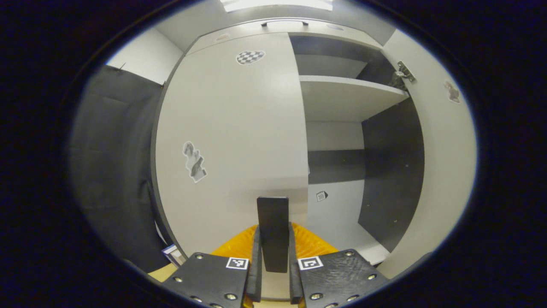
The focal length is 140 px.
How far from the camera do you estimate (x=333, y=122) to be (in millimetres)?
438

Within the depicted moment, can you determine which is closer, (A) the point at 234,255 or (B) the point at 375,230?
(A) the point at 234,255

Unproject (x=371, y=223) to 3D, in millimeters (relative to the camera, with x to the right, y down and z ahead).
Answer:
(340, 265, 325)

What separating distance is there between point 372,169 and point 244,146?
42.8 cm

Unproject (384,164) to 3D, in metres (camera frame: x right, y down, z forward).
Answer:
(0.325, 0.028, 0.302)

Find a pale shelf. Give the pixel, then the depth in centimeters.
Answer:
(345,87), 19.2 centimeters

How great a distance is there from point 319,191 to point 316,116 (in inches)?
11.08

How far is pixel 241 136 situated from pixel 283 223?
0.116 metres

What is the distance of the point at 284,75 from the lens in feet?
0.505

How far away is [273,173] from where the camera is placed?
5.86 inches

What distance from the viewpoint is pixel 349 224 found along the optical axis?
1.366 ft

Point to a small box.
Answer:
(173, 254)

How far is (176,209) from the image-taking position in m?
0.173

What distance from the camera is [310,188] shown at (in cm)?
44.8

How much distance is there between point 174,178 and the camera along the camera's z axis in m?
0.174

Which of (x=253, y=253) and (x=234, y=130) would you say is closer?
(x=253, y=253)

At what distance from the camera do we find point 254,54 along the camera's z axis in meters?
0.166

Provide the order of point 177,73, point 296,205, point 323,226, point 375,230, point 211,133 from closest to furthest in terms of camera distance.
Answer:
point 296,205 < point 211,133 < point 177,73 < point 375,230 < point 323,226

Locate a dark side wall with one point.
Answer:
(391, 171)

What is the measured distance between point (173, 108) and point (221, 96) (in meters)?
0.107
